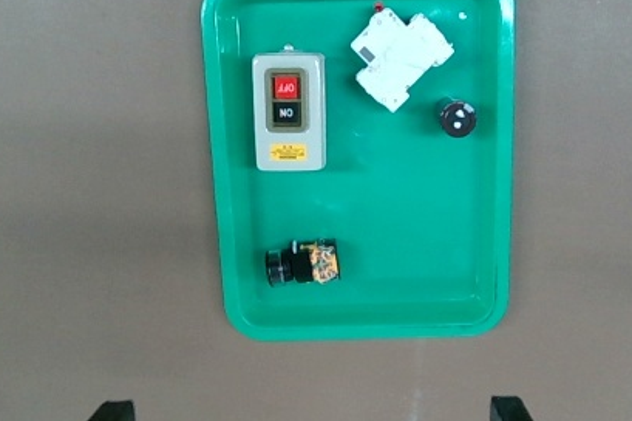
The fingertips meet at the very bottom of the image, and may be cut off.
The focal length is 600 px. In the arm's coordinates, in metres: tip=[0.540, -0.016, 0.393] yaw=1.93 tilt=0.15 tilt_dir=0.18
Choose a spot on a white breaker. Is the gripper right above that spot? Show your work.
White breaker: pixel (399, 51)
Going straight down, the gripper lands at: (353, 150)
Error right in the image ≈ 0.040 m
Error up in the image ≈ 0.090 m
Image right, in the arm's axes = (cos(yaw), sin(yaw)) = (cos(1.93), sin(1.93)) = (-0.352, 0.936)
Image up, in the arm's axes = (-sin(yaw), cos(yaw)) = (-0.936, -0.352)
Move = error right × image right + error up × image up = 0.040 × (-0.352, 0.936) + 0.090 × (-0.936, -0.352) = (-0.098, 0.006) m
Target = tip + move = (0.540, -0.016) + (-0.098, 0.006) = (0.442, -0.010) m
Distance to move = √((-0.098)² + 0.006²) = 0.098 m
Lined up (within 0.02 m)? 0.098 ≥ 0.02, so no
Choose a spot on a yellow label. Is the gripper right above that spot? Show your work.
Yellow label: pixel (285, 152)
Going straight down, the gripper lands at: (353, 150)
Error right in the image ≈ -0.057 m
Error up in the image ≈ 0.008 m
Image right, in the arm's axes = (cos(yaw), sin(yaw)) = (cos(1.93), sin(1.93)) = (-0.352, 0.936)
Image up, in the arm's axes = (-sin(yaw), cos(yaw)) = (-0.936, -0.352)
Move = error right × image right + error up × image up = -0.057 × (-0.352, 0.936) + 0.008 × (-0.936, -0.352) = (0.013, -0.056) m
Target = tip + move = (0.540, -0.016) + (0.013, -0.056) = (0.553, -0.072) m
Distance to move = √(0.013² + (-0.056)²) = 0.057 m
Lined up (within 0.02 m)? 0.057 ≥ 0.02, so no
